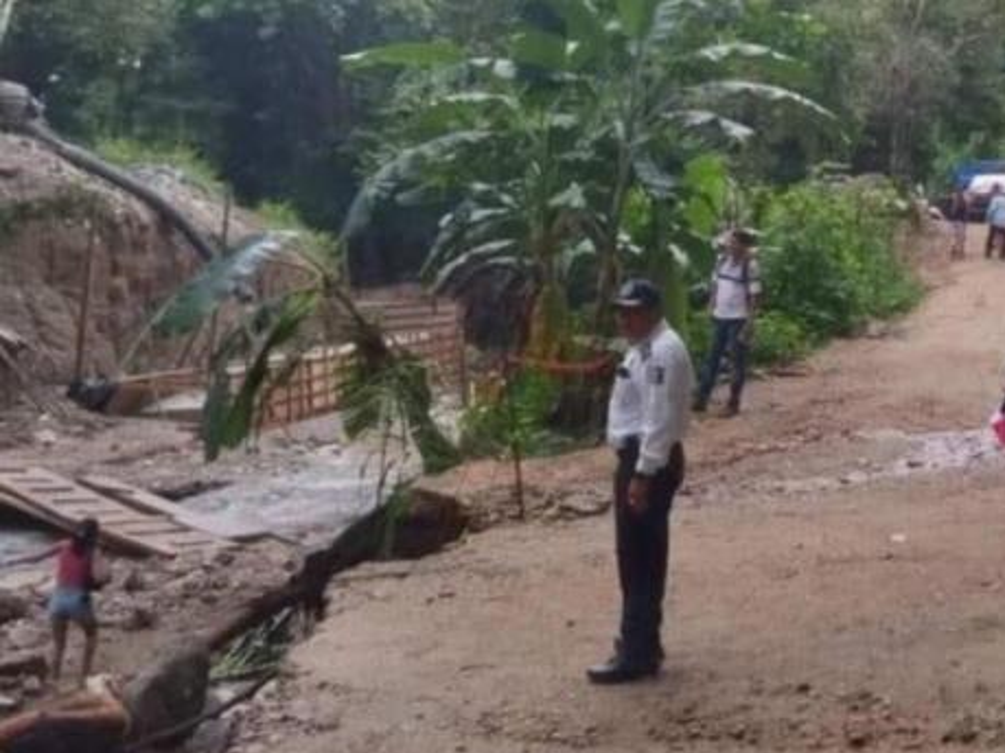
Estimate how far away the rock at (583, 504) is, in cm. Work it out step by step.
Edges: (557, 504), (610, 504)
Physical size ≈ 36.0 cm
Size in the image = 610 − 557 = 53 px
Focal length ≈ 1760 px
Depth = focal length × physical size / size in the image = 1760 × 36.0 / 53 = 1195.5 cm
